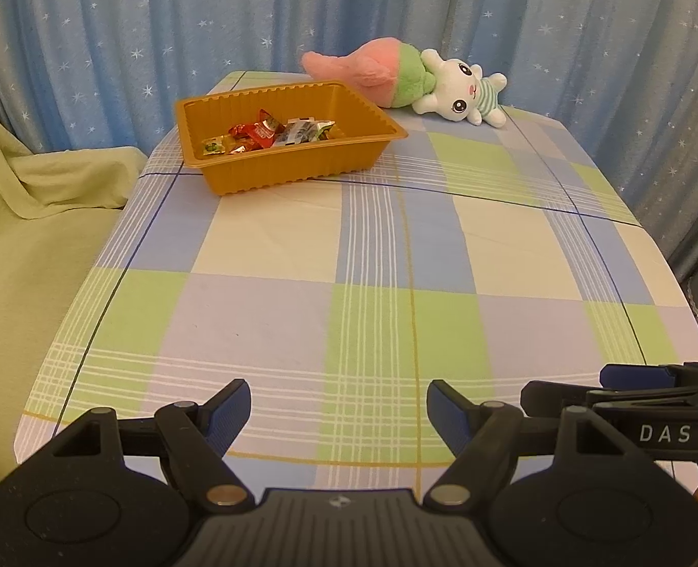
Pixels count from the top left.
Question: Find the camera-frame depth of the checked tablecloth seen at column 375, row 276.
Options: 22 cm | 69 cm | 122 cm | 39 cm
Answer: 39 cm

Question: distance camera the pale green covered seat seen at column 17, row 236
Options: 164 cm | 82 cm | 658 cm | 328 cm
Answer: 82 cm

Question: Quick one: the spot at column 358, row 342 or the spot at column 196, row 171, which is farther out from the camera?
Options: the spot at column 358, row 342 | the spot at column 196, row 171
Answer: the spot at column 196, row 171

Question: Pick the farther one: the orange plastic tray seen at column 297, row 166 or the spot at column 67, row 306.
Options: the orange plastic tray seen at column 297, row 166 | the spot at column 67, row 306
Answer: the spot at column 67, row 306

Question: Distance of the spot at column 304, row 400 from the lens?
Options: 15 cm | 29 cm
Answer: 29 cm

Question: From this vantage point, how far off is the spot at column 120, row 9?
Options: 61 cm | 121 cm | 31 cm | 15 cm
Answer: 61 cm

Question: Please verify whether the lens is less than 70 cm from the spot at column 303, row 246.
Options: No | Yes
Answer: Yes

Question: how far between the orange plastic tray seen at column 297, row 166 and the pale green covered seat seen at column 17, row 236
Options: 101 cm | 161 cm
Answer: 101 cm

